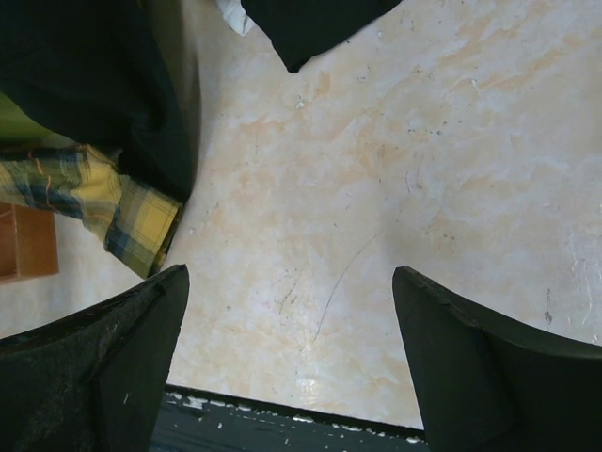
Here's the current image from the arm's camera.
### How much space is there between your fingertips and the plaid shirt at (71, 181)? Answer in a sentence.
The Euclidean distance from the gripper fingertips to the plaid shirt is 33.8 cm.

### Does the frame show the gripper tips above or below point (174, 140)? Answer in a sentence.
The gripper tips appear below point (174, 140) in the frame.

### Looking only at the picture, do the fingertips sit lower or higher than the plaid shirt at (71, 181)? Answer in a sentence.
In the picture, the fingertips appear lower than the plaid shirt at (71, 181).

